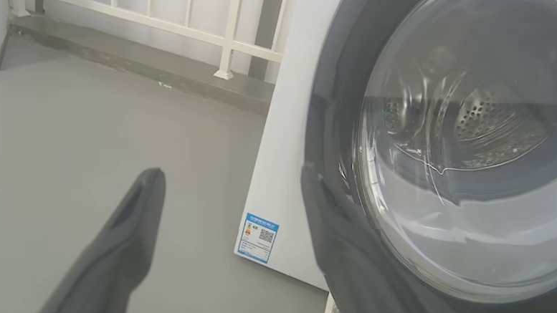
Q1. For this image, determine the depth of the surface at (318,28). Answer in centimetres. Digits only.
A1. 48.1

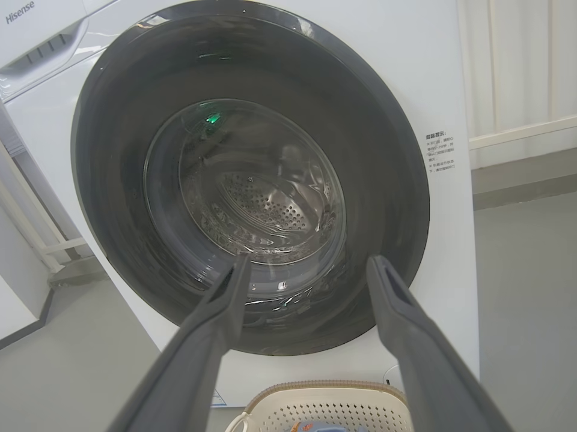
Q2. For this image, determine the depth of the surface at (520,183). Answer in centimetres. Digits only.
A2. 101.3

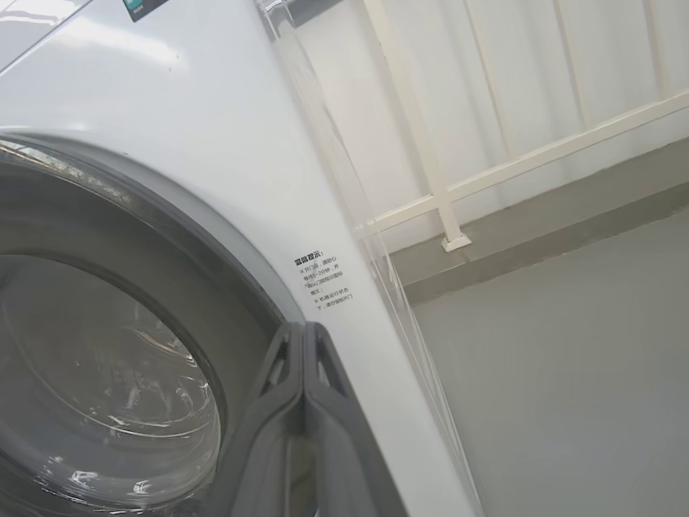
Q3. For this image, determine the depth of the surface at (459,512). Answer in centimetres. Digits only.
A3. 37.7

